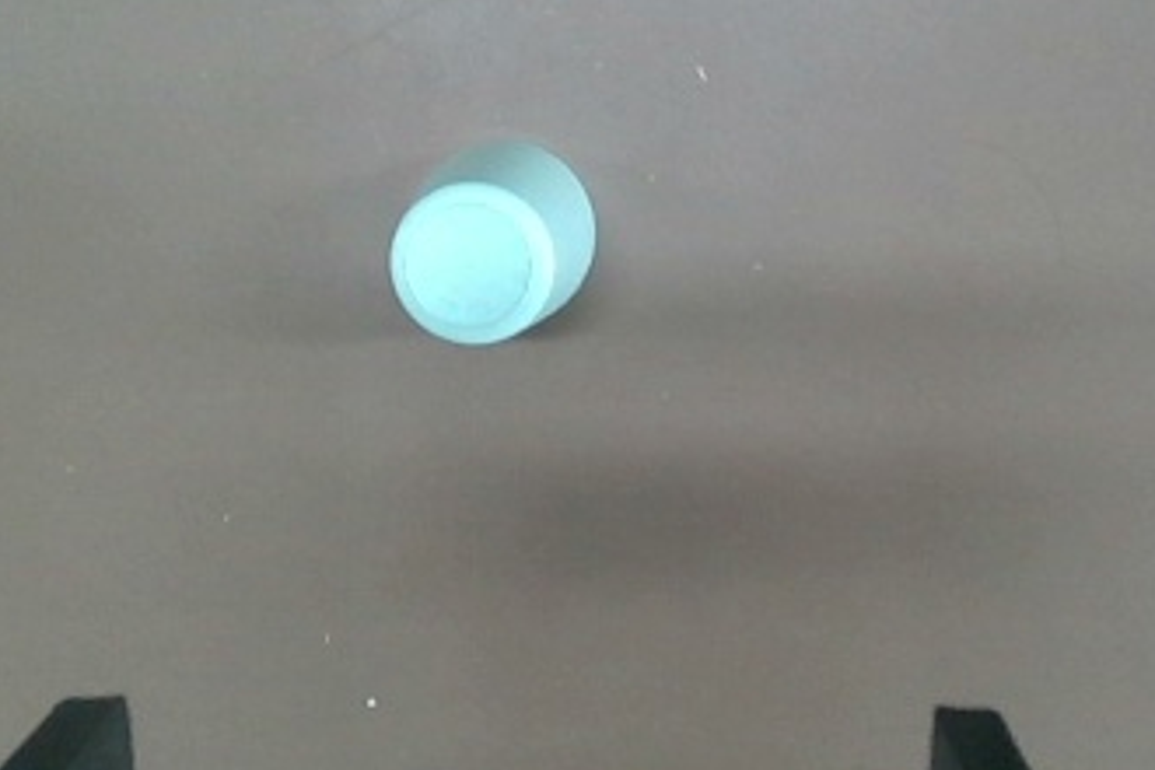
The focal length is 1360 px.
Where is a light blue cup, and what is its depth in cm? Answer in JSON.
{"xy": [498, 239], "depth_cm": 45.6}
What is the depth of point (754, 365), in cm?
54.8
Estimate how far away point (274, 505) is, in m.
0.562
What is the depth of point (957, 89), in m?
0.530
